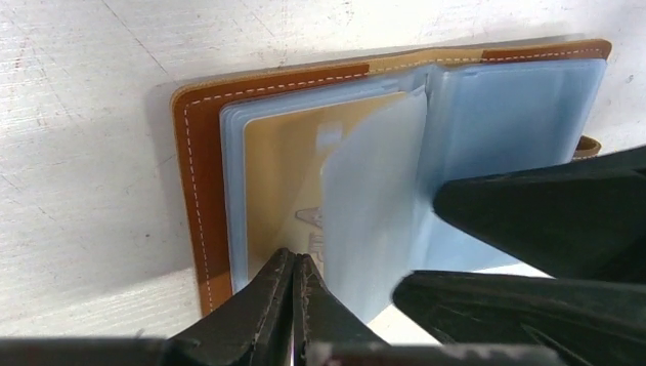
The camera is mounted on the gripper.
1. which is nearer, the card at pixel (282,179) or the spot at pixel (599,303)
The spot at pixel (599,303).
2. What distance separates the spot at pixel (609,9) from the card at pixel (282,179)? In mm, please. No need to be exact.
About 146 millimeters.
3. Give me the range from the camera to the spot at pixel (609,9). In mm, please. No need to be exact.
About 178 millimeters.
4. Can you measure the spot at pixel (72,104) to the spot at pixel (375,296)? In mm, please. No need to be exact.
About 122 millimeters.
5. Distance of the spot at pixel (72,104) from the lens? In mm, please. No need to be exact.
About 105 millimeters.
